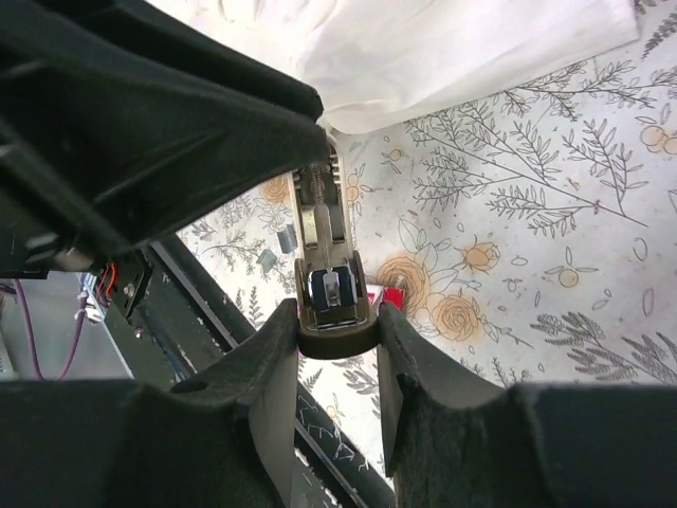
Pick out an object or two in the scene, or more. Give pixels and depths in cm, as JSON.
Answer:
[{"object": "stapler", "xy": [321, 228], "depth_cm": 14.7}]

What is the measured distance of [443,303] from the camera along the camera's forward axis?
0.818 ft

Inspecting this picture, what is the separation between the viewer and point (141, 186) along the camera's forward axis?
0.137 meters

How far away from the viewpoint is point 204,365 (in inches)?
15.09

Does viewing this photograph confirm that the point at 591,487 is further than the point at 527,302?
No

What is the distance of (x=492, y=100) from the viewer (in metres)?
0.242

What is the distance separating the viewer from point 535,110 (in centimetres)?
22.7

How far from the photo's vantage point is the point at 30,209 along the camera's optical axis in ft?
0.411

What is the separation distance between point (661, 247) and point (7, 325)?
92.8 cm

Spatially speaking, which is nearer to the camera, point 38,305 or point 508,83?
point 508,83

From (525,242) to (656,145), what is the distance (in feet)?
0.240

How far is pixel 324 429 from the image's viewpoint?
0.300 m

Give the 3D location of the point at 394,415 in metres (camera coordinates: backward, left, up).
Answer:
(-0.087, -0.011, -0.033)

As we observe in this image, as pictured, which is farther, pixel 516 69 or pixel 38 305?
pixel 38 305

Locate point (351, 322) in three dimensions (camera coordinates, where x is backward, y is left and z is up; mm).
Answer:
(-133, -3, -20)

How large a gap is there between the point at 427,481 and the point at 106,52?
0.128 m

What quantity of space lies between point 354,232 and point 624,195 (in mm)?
160

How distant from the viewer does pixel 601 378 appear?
19.8 centimetres
